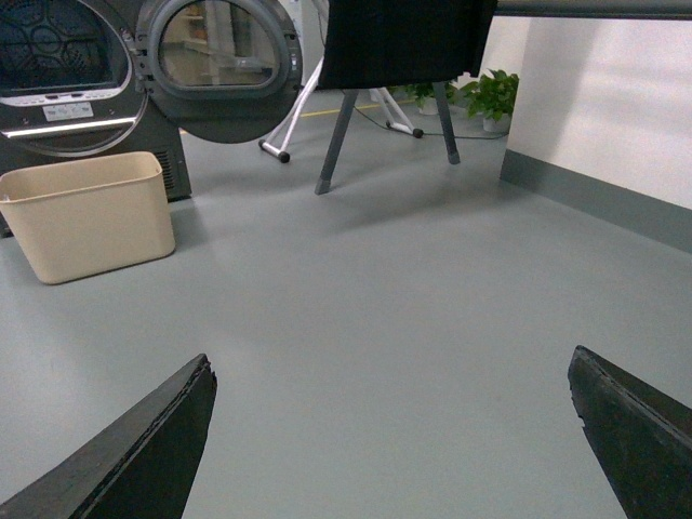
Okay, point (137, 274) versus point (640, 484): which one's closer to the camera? point (640, 484)
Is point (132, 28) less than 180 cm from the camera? yep
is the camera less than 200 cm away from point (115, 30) yep
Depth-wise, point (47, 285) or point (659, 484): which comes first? point (659, 484)
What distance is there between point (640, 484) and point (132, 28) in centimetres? 144.2 cm
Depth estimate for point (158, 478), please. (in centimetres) 7.6 cm
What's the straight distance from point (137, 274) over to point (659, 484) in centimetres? 120.8 cm
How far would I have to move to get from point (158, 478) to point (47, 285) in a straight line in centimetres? 123.6 cm
